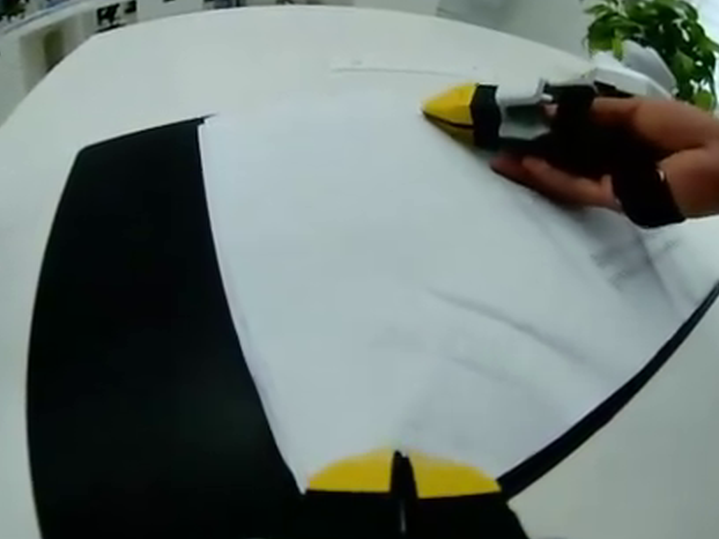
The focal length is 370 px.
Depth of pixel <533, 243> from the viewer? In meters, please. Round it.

0.20 meters

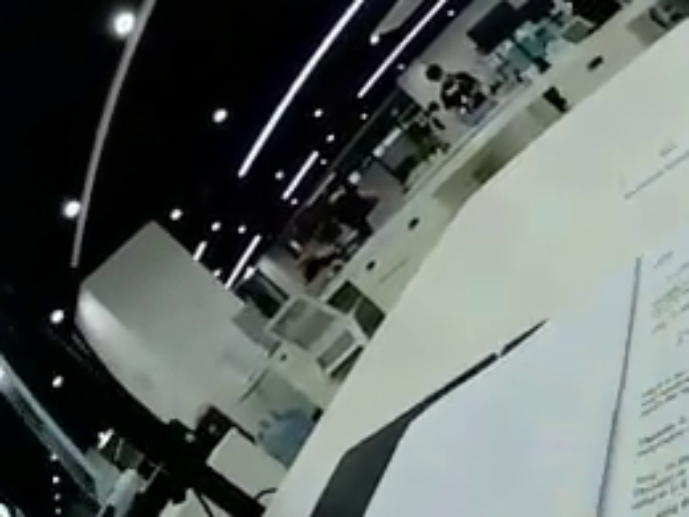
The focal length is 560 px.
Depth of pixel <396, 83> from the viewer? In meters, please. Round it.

5.92 meters

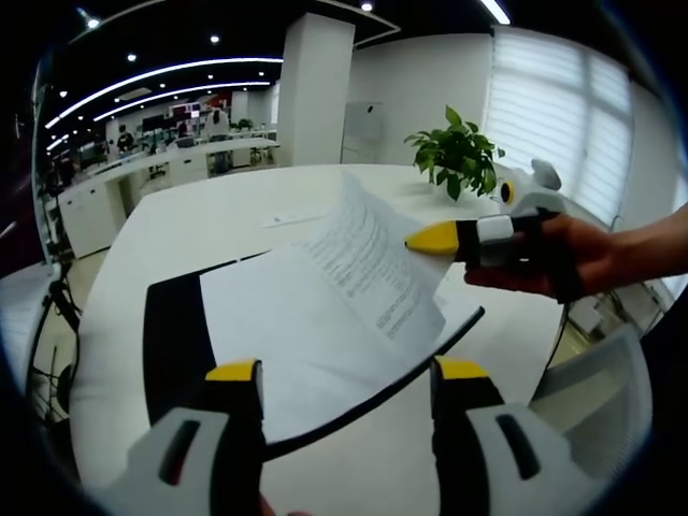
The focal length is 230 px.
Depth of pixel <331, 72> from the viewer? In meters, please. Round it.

2.16 meters

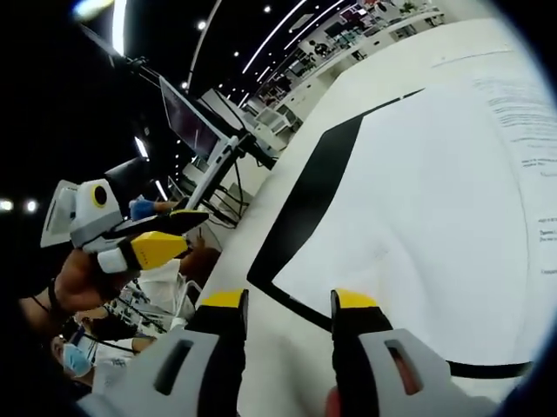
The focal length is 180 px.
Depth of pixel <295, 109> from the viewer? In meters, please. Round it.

2.44 meters

